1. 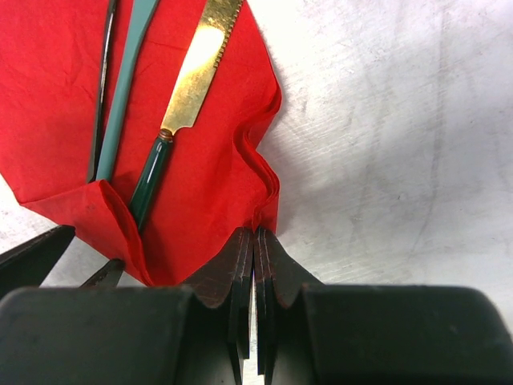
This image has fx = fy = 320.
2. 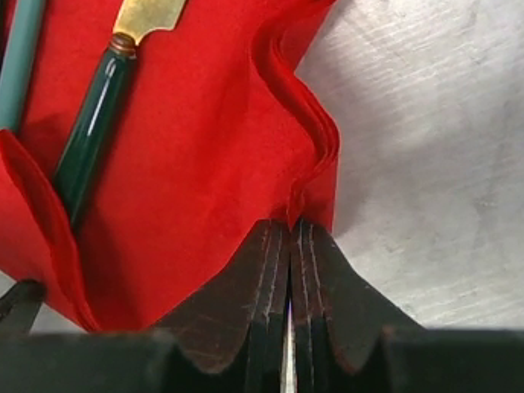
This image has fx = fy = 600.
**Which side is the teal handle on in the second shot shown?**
left

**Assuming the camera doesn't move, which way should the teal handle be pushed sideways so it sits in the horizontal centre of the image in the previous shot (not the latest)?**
right

